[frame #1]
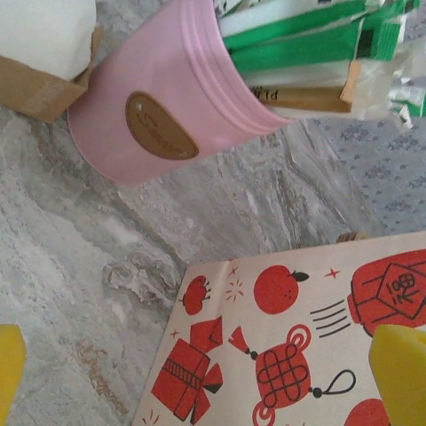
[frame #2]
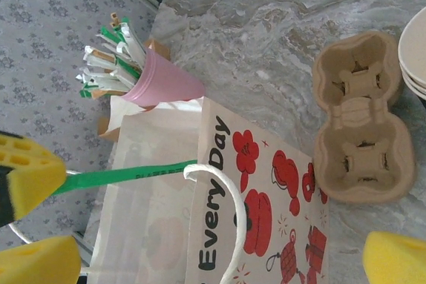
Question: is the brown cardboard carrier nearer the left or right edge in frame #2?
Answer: Right

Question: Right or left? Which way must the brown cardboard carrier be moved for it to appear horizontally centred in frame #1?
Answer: Right

